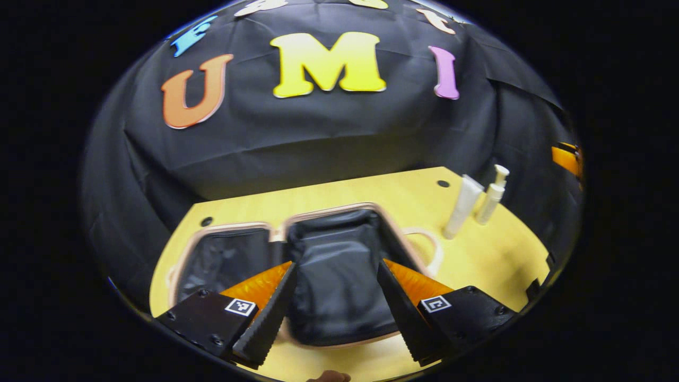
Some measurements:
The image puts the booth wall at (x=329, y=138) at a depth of 0.483 m.
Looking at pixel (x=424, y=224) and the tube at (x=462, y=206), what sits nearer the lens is the tube at (x=462, y=206).
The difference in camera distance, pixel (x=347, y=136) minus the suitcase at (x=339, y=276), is 0.230 m.
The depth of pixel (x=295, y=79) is 0.365 m.
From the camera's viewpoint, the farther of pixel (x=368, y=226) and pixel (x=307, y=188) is pixel (x=307, y=188).
